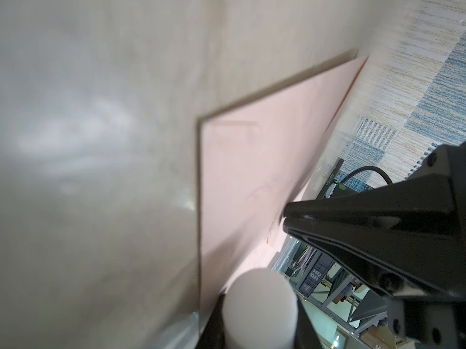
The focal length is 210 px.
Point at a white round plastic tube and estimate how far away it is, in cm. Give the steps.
Location: (259, 304)
Edge pixels: (224, 324), (296, 324)
Apparent span = 296 - 224 = 72 px
Real span ~ 2.3 cm
Distance = focal length * real span / apparent span = 210 * 2.3 / 72 = 6.7 cm
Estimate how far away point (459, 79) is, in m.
0.50
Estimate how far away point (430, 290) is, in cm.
9.3
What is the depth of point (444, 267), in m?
0.09
